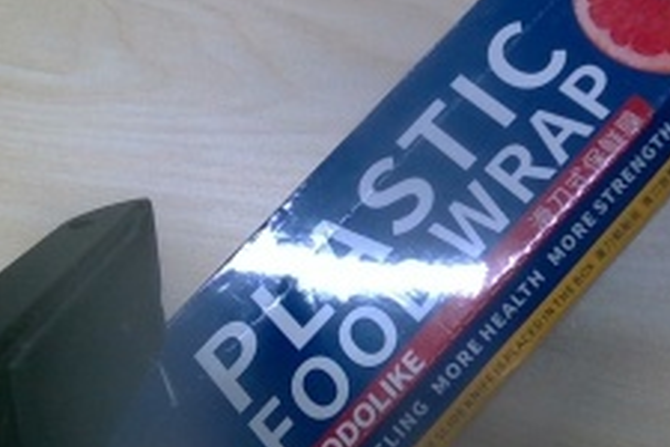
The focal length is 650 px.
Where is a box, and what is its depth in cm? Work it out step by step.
Location: (361, 326)
Edges: (408, 74), (612, 257)
Span in the image = √((612 - 408)² + (257 - 74)²) = 274 px
Real span ≈ 4.8 cm
Distance = focal length · real span / span in the image = 650 · 4.8 / 274 = 11.4 cm
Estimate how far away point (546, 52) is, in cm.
11.6
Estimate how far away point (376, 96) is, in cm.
17.8
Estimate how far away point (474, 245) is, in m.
0.110
